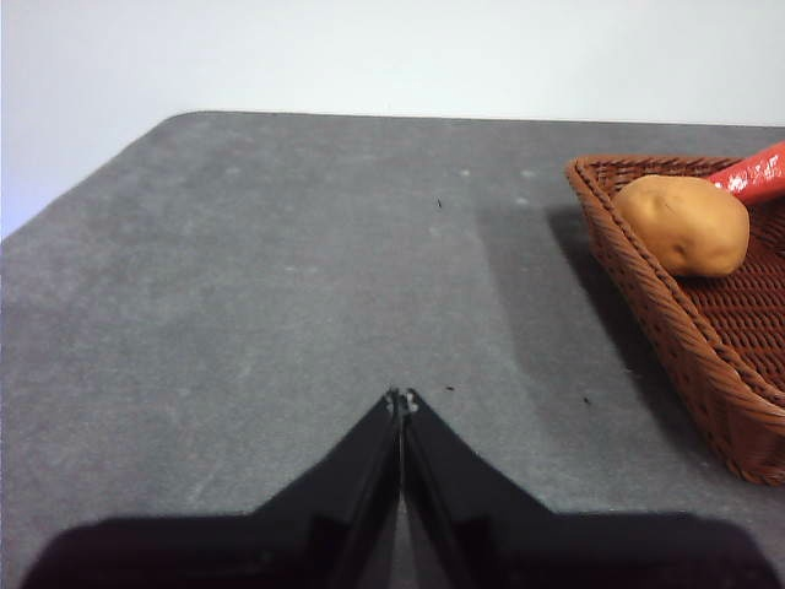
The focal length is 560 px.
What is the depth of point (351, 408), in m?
0.291
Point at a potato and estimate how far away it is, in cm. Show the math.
Location: (691, 221)
Edge pixels: (679, 275), (683, 177)
Size in the image = sqrt((683 - 679)^2 + (275 - 177)^2) = 98 px
Real size: about 6.4 cm
Depth = focal length * real size / size in the image = 560 * 6.4 / 98 = 36.6 cm
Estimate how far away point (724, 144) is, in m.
0.677
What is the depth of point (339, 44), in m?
0.687
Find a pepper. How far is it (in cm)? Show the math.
Location: (756, 178)
Edge pixels: (745, 158), (765, 200)
Size in the image = sqrt((765 - 745)^2 + (200 - 158)^2) = 47 px
Real size: about 3.5 cm
Depth = focal length * real size / size in the image = 560 * 3.5 / 47 = 41.7 cm
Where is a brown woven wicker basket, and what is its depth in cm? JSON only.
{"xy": [742, 324], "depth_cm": 33.7}
